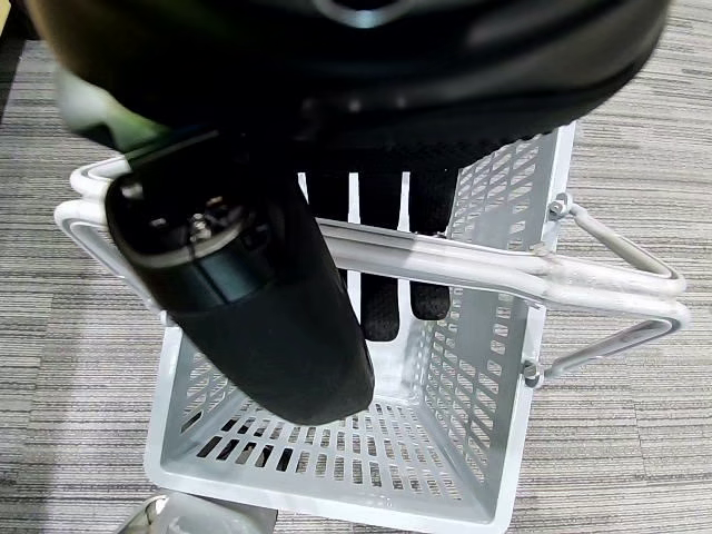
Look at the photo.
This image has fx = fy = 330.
Q1. From the camera's viewpoint, is the spot at pixel (545, 412) closer in than the spot at pixel (481, 199)? (Y/N)
A1. N.

Q2. I need to know which is nearer the camera, the spot at pixel (643, 174) or the spot at pixel (491, 343).
A2. The spot at pixel (491, 343).

Q3. Report the point-to-point distance between the spot at pixel (658, 279) and the spot at pixel (643, 174). I need it in mm.
A3. 787 mm.

Q4. Is the spot at pixel (481, 463) further away from the camera than the spot at pixel (447, 345)? (Y/N)
A4. N.

Q5. i need the depth for the spot at pixel (658, 279)
I need it in mm.
A5. 116 mm.

Q6. how far away is the spot at pixel (481, 199) from the spot at pixel (447, 345)
I need it in mm.
A6. 144 mm.

